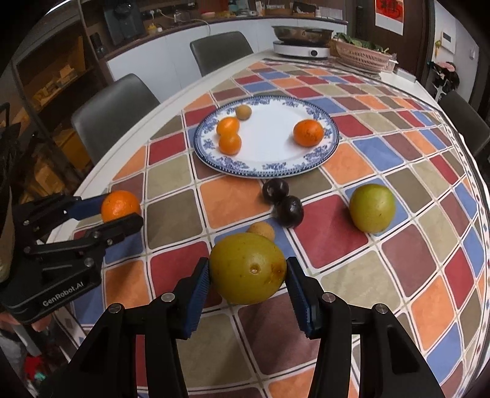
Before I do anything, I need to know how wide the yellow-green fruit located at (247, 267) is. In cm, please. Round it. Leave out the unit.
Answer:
5
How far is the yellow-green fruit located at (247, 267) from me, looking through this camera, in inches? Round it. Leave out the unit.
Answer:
4
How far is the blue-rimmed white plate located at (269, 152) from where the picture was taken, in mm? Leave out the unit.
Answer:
243
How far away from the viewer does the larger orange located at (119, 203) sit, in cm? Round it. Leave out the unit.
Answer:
13
